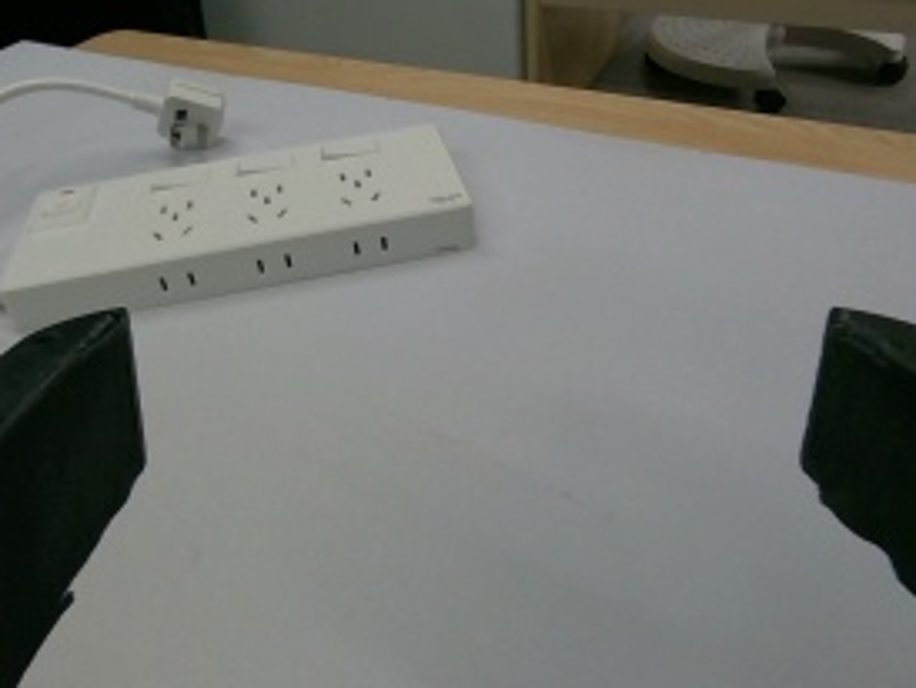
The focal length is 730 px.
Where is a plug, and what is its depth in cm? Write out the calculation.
Position in the image: (192, 105)
Opposite edges: (182, 149), (198, 88)
Span in the image = sqrt((198 - 182)^2 + (149 - 88)^2) = 63 px
True span ≈ 3.8 cm
Depth = focal length * true span / span in the image = 730 * 3.8 / 63 = 44.0 cm
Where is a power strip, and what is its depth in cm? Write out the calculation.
Position in the image: (208, 228)
Opposite edges: (9, 265), (463, 183)
Span in the image = sqrt((463 - 9)^2 + (265 - 183)^2) = 461 px
True span ≈ 21.0 cm
Depth = focal length * true span / span in the image = 730 * 21.0 / 461 = 33.3 cm
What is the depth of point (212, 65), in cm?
62.8
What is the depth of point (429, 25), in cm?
162.7
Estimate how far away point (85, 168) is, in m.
0.451
